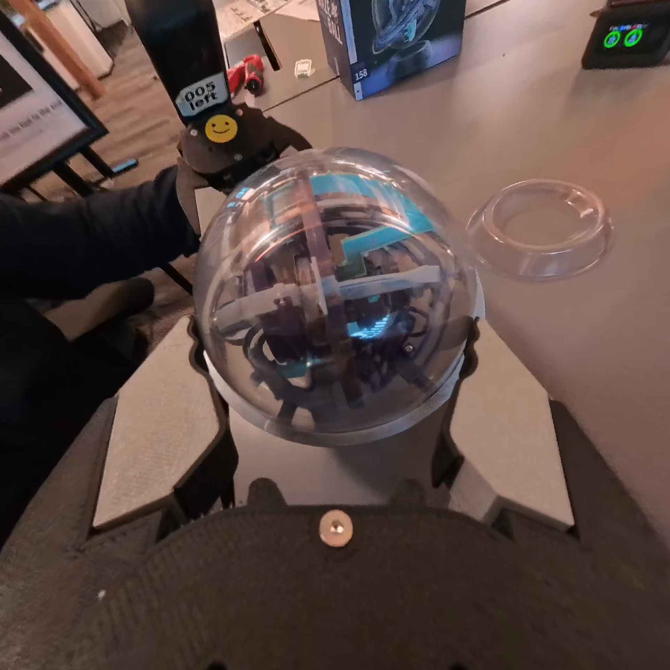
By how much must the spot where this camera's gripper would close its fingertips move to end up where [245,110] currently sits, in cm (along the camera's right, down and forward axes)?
(-7.4, -17.2, 7.9)

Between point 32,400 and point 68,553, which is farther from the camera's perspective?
point 32,400

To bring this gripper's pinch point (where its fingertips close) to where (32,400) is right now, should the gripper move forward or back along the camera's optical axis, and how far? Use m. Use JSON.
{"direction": "forward", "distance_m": 0.135}

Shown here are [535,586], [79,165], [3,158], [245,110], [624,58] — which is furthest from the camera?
[79,165]

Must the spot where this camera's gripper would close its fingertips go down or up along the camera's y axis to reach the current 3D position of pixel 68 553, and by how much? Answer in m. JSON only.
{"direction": "down", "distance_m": 0.053}

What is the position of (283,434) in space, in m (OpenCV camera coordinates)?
(-0.024, 0.047, 0.133)

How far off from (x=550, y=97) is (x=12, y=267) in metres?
0.634

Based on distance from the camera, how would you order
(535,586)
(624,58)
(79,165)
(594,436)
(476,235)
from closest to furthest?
(535,586)
(594,436)
(476,235)
(624,58)
(79,165)

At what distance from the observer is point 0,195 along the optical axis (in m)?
0.299

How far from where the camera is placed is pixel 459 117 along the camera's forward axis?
0.360 metres

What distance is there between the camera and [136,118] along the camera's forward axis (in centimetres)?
303.2

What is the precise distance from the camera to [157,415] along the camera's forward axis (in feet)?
0.248

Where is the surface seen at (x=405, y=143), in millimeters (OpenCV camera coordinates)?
(91, -247, 363)

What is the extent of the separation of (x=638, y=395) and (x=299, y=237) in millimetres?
231

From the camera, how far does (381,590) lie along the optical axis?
43 mm

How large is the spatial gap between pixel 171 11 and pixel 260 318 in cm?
17.9

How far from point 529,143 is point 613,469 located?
1.068 ft

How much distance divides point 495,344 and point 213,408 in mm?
100

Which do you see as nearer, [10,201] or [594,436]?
[594,436]

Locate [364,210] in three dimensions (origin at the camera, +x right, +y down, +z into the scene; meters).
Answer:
(0.013, -0.053, 0.121)

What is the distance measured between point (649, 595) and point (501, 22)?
70.0 centimetres

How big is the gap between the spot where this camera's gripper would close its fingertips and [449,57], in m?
0.527

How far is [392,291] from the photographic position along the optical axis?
115 mm

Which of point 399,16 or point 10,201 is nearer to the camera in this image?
point 10,201

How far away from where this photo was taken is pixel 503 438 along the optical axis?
0.232 ft

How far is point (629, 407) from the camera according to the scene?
177 mm

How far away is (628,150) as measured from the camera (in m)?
0.268
